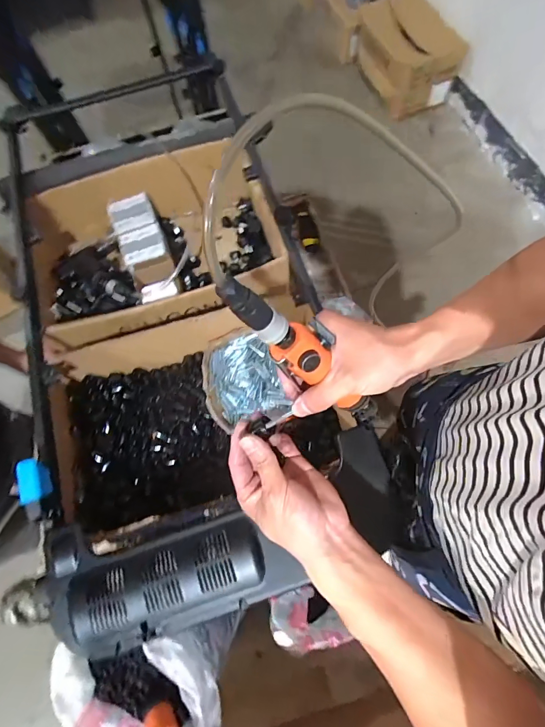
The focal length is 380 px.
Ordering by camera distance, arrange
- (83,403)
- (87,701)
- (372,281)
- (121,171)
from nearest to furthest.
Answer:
(87,701) < (83,403) < (121,171) < (372,281)

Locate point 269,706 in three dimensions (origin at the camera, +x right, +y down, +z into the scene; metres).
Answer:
(-0.006, 0.670, 0.735)

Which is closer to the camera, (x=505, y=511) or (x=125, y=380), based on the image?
(x=505, y=511)

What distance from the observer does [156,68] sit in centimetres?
215.2

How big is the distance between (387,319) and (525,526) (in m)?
1.530

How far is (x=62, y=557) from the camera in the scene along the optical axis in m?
0.523

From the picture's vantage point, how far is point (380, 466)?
52.8cm

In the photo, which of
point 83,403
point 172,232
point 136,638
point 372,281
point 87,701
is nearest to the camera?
point 136,638

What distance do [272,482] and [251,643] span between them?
674 mm

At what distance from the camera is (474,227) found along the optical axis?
70.89 inches

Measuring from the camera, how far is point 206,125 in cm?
115.7

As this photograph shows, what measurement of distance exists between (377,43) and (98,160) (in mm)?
2000

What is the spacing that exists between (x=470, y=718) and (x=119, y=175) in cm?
100.8

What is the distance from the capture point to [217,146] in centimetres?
78.8

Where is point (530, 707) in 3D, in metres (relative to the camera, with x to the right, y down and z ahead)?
(0.206, 0.274, 0.300)

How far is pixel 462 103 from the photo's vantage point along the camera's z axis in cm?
217.6

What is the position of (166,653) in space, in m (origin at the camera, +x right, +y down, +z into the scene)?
(-0.145, 0.397, 0.515)

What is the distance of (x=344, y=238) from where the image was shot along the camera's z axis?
1790mm

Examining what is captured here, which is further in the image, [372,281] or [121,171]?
[372,281]

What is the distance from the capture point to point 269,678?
0.768 meters

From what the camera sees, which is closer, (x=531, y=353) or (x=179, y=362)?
(x=531, y=353)

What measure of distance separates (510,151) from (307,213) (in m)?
1.504

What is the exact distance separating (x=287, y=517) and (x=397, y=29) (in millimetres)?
2663
